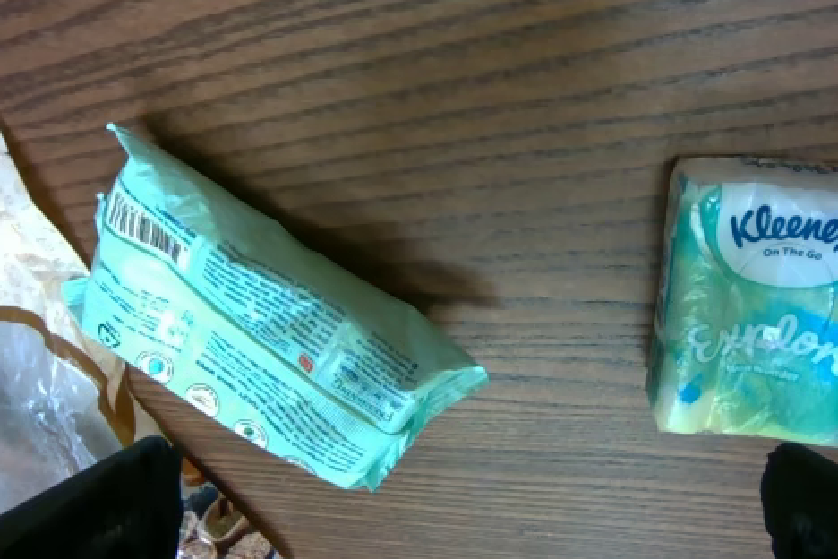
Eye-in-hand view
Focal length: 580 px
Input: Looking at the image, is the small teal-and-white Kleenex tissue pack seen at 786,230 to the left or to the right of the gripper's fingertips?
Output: Right.
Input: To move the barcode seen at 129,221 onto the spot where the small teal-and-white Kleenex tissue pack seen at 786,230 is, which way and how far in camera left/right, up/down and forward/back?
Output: Right 170 mm; down 4 mm; back 28 mm.
